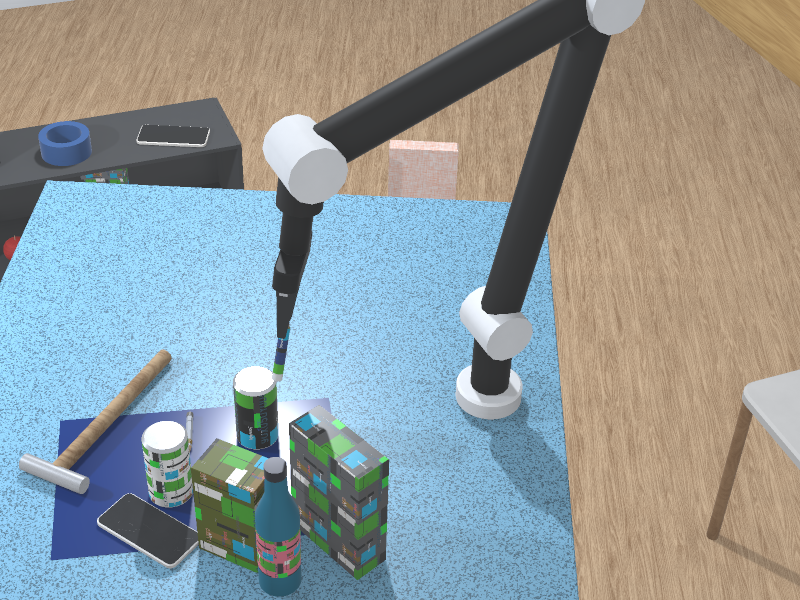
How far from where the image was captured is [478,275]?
7.770 feet

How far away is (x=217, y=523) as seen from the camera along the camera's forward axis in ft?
5.870

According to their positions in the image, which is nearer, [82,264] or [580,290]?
[82,264]

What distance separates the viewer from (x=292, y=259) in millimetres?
1715

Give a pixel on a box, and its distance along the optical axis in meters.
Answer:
[339, 490], 1.734 meters

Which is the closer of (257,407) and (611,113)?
(257,407)

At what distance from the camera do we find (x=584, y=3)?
1.679 m

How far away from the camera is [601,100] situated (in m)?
4.552

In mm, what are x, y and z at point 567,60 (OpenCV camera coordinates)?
(227, -325, 1742)

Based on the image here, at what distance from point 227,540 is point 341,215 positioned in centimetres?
87.3

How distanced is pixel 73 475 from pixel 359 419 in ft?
1.487

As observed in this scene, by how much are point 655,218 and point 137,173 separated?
5.522 feet

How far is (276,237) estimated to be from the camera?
244.1 cm

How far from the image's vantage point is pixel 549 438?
6.704 ft

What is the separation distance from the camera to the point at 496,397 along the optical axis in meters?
2.063

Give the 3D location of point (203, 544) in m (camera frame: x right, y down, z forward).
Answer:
(-0.281, 0.350, 1.836)

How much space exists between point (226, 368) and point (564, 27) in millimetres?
836

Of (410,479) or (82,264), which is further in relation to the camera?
(82,264)
